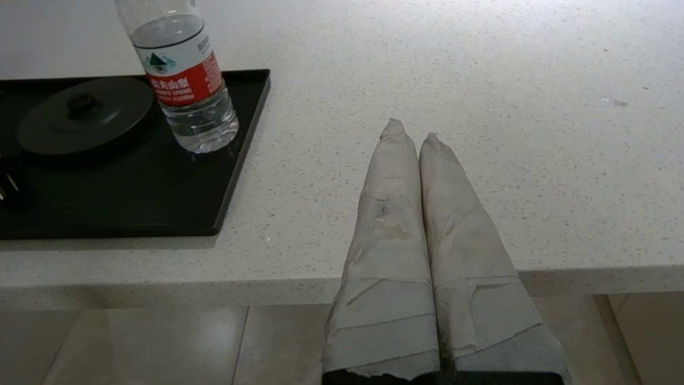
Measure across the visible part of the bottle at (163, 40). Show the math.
True size ≈ 6.2 cm
Edges: (135, 51), (204, 25)
Size in the image = √((204 − 135)² + (51 − 25)²) = 74 px
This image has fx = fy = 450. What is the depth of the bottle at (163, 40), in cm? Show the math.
Distance from the camera = focal length × true size ÷ size in the image = 450 × 6.2 ÷ 74 = 37.7 cm
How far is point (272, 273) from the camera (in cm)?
34.8
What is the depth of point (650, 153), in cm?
41.2
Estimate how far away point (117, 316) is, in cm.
124.9
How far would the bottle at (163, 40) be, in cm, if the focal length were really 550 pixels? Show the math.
Distance from the camera = focal length × true size ÷ size in the image = 550 × 6.2 ÷ 74 = 46.1 cm
